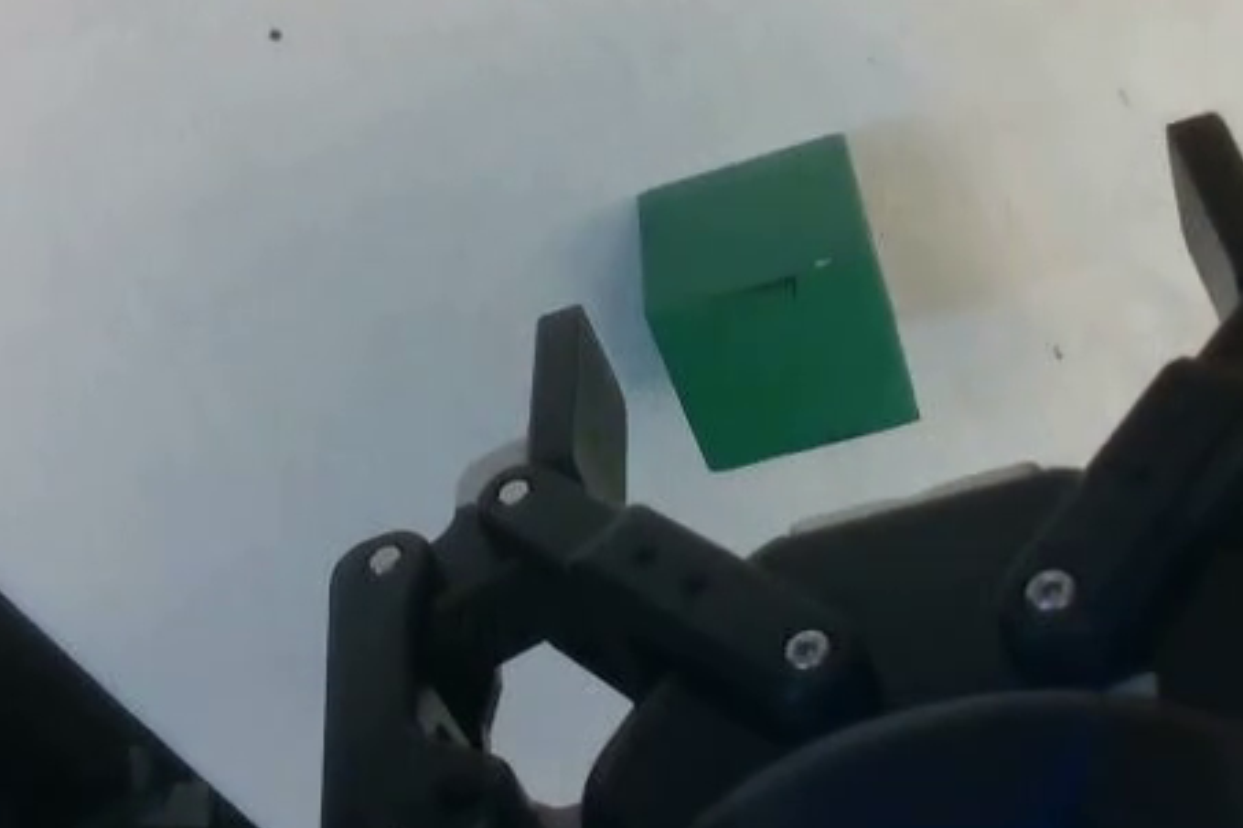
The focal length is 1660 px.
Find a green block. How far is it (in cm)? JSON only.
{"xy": [775, 302], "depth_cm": 35.3}
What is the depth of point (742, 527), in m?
0.460
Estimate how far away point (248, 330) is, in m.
0.418
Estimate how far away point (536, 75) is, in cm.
37.3
